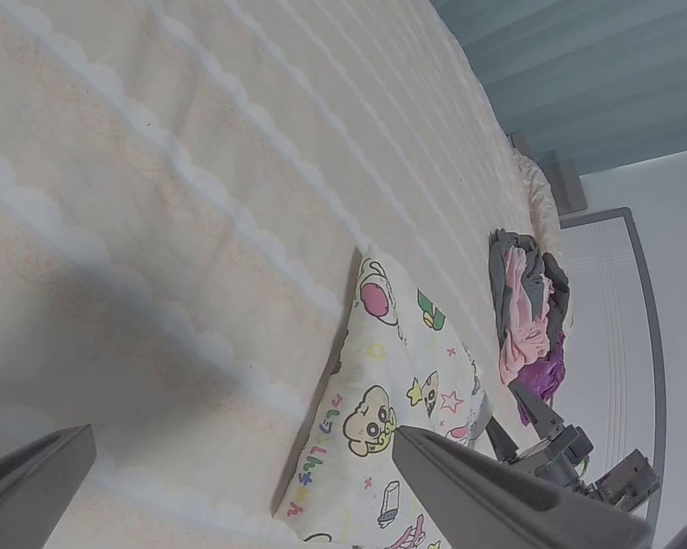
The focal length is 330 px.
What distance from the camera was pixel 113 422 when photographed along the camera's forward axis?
112mm

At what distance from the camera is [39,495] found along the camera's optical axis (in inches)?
1.69

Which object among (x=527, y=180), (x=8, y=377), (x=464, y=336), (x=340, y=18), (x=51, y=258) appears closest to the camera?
(x=8, y=377)

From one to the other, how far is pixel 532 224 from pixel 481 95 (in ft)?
1.59

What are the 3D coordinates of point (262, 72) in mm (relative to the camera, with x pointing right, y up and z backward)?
(-54, 157, -225)

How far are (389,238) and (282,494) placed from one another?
0.780 feet

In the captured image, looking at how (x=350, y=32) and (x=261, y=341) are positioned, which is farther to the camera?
(x=350, y=32)

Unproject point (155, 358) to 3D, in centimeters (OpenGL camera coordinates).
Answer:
(-8.6, -4.0, -13.3)

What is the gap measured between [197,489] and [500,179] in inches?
38.70

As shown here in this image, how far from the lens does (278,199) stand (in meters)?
0.21

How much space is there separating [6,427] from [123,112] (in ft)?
0.53

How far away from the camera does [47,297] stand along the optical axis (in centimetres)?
9.7

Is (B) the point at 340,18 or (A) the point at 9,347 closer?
(A) the point at 9,347

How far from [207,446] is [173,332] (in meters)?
0.06

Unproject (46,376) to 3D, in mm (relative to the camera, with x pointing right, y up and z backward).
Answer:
(-116, -43, -92)

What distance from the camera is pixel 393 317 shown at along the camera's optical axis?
9.52 inches

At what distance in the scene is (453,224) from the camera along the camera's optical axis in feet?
1.60

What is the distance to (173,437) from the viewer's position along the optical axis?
0.13m

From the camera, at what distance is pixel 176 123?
0.16 metres

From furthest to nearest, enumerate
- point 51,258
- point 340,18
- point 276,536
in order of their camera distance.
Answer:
point 340,18 → point 276,536 → point 51,258

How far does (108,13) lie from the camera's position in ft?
0.42

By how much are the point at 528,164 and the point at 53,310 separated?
161.3 cm

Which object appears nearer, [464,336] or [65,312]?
[65,312]
